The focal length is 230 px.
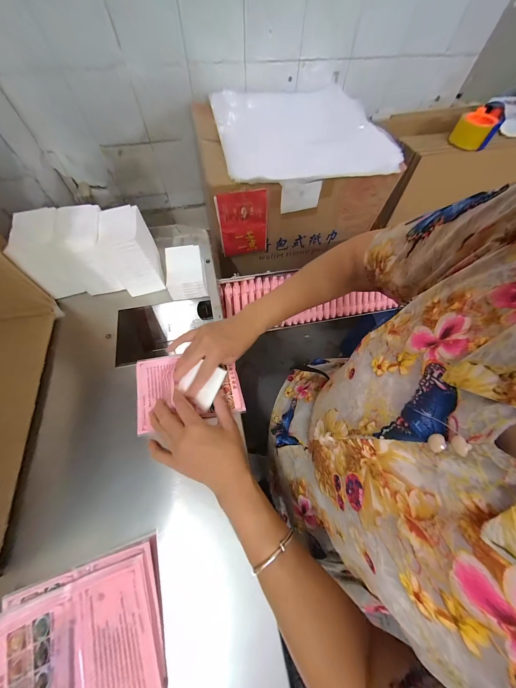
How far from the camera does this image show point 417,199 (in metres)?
0.794

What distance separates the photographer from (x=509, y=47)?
774 mm

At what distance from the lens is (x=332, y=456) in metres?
0.243

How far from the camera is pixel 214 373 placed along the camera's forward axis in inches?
13.43

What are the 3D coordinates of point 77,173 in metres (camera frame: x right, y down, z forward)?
(-0.570, -0.540, 0.719)

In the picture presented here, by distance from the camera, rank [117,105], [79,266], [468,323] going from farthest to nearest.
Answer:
1. [117,105]
2. [79,266]
3. [468,323]

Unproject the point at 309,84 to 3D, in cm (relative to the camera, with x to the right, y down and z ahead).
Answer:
(15.2, -76.5, 67.1)

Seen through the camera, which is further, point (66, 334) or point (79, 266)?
point (66, 334)

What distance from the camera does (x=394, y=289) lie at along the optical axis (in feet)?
0.986

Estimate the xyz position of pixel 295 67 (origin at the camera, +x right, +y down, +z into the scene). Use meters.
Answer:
(0.104, -0.771, 0.635)

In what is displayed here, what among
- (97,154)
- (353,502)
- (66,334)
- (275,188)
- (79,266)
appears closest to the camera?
(353,502)

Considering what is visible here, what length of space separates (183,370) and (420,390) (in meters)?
0.305

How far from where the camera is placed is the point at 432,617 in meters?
0.134

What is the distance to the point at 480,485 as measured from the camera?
0.422 ft

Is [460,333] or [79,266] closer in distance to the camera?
[460,333]

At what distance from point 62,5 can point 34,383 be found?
773mm

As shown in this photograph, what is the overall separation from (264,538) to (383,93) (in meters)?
1.192

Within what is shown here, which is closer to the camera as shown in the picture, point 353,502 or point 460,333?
point 460,333

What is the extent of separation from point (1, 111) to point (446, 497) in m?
1.093

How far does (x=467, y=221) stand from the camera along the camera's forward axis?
207 millimetres

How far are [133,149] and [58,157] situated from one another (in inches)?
8.44

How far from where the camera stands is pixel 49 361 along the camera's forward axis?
1.425ft
